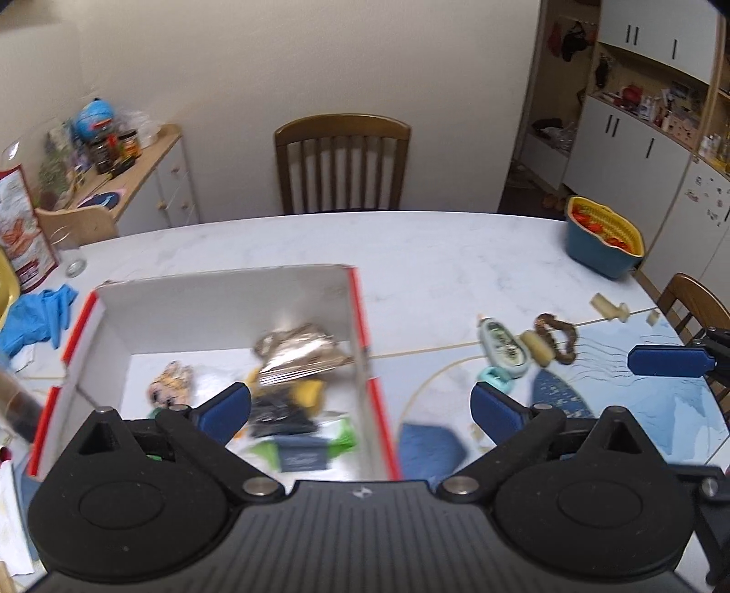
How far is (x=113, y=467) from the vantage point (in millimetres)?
53

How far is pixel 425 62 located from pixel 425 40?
8.5 cm

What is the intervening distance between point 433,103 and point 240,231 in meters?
0.91

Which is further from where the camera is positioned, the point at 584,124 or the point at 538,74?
the point at 538,74

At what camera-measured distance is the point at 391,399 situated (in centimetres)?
33.9

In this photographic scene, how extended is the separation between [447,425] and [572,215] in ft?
1.46

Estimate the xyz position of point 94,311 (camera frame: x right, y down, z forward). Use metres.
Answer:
(-0.272, 0.008, 0.271)

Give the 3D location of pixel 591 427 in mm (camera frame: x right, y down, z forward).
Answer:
(65, 35, 75)

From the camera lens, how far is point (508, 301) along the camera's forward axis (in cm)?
45.0

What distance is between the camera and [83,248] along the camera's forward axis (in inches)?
19.62

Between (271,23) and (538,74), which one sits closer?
(271,23)

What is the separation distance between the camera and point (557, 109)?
2.35m

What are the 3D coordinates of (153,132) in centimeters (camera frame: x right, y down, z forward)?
(-64.7, -53.3, 82.3)

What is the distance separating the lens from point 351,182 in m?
1.16

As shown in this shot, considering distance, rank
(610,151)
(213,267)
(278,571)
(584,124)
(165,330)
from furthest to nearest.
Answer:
(584,124) → (610,151) → (213,267) → (165,330) → (278,571)

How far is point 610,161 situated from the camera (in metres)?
1.73

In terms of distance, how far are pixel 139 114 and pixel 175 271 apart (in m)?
0.76

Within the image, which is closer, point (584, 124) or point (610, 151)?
point (610, 151)

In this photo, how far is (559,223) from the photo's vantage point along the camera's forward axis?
2.070 feet

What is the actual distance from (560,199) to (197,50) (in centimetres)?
263.7

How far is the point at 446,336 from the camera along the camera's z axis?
40.2 centimetres

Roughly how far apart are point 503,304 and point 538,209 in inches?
90.29

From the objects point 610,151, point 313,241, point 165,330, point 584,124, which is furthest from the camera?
point 584,124
